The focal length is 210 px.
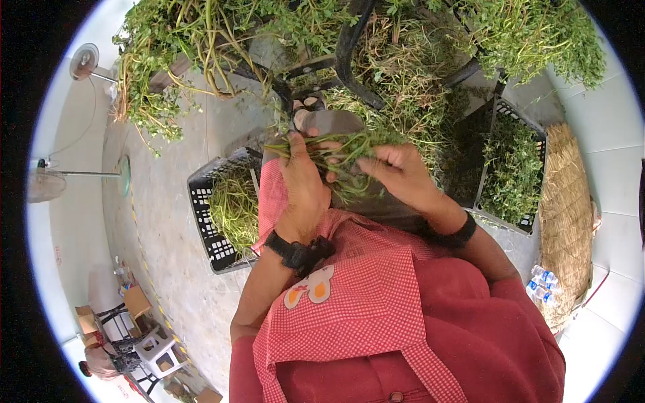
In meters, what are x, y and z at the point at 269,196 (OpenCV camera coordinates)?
(-0.147, -0.019, 0.405)

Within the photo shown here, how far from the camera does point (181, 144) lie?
3.457ft

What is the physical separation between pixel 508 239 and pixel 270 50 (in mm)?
1823

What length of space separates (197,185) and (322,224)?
77.2 centimetres

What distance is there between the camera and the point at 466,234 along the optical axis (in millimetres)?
251

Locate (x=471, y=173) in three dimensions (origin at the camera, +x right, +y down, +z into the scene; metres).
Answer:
(0.522, -0.130, 0.706)

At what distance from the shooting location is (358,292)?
19.8cm

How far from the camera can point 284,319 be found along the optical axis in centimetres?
18.9

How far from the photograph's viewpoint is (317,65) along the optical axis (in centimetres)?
48.2

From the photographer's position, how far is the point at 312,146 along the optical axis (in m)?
0.285

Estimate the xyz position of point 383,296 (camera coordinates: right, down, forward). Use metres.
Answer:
(0.042, 0.091, 0.189)

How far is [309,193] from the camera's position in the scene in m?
0.251

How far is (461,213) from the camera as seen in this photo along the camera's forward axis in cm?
24.5

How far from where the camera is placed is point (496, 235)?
89.2 cm
